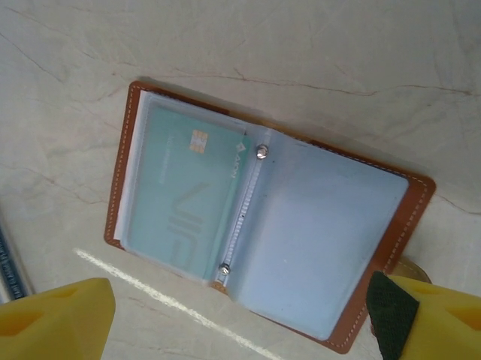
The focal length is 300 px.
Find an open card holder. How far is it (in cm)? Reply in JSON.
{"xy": [262, 232], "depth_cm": 15.1}
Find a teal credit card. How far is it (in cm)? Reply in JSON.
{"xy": [185, 199], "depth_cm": 15.8}
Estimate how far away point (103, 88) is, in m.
0.170
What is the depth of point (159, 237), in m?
0.168
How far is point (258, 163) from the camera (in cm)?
14.3
